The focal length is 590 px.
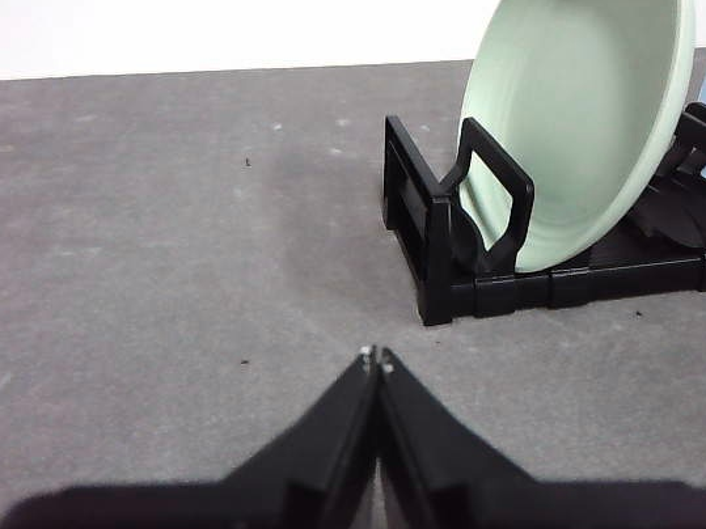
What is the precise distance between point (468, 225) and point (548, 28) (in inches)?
5.32

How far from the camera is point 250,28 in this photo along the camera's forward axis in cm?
70.5

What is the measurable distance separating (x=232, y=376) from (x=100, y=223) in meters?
0.188

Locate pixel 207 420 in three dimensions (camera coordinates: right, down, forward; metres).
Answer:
(-0.065, 0.071, 0.274)

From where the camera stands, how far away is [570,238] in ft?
1.009

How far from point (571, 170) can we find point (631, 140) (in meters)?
0.053

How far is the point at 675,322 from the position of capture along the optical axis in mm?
324

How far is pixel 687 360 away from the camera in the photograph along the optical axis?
0.300 metres

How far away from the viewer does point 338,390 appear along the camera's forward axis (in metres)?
0.108

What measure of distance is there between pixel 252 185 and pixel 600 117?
0.263 meters

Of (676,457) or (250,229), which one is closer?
(676,457)

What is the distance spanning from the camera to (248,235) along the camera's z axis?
1.330ft

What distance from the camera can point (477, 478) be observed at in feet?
0.258

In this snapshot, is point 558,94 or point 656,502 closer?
point 656,502

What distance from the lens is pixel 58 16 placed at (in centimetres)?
66.8

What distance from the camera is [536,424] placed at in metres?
0.269

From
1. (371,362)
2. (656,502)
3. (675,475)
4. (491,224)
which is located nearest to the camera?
(656,502)

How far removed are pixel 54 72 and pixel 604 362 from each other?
674mm

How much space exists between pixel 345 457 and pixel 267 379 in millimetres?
214

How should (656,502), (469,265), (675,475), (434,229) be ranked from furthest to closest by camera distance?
1. (469,265)
2. (434,229)
3. (675,475)
4. (656,502)

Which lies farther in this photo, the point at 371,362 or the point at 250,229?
the point at 250,229

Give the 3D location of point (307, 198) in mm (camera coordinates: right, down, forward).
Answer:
(-35, -50, 449)

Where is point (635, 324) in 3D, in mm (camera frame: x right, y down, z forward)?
(156, 33, 324)
